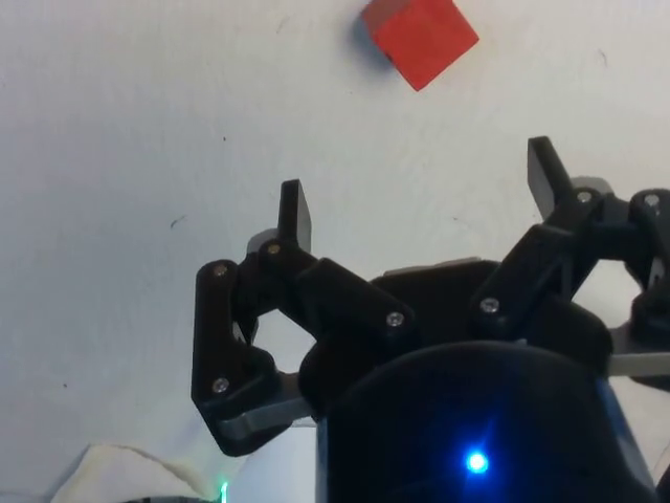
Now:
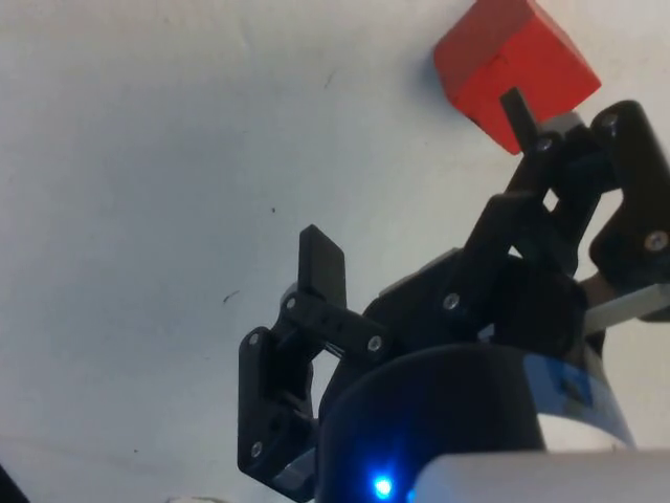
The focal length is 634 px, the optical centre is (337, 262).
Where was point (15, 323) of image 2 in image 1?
out of view
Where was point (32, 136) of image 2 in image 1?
[31, 47]
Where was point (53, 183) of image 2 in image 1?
[40, 93]
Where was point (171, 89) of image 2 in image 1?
[154, 19]
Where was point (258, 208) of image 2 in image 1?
[211, 135]
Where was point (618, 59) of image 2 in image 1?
[495, 38]
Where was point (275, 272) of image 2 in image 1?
[219, 201]
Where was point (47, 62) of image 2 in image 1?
out of view
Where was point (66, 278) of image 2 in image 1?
[33, 188]
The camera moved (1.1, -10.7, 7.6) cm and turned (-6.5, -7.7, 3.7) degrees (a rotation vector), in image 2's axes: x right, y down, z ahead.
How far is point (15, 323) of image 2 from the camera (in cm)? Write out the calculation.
Same point in image 1: out of view, so can't triangulate
Depth by eye ~ 44.0 cm
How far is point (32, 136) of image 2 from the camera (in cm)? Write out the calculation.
Same point in image 1: (31, 47)
Lens distortion: small
Corrected for the turn = (31, 47) rotated by (6.5, 7.7, -3.7) degrees = (105, -4)
Disparity in y = -4 - 136 = -140 px
Pixels from centre = -4 - 262 = -266 px
Depth = (focal length * move down - pixels from centre * move ahead) / disparity = (634 * (-10.7) - (-266) * 7.6) / (-140) = (-6783.8 - (-2021.6)) / (-140) = -4762.2 / (-140) = 34.0 cm
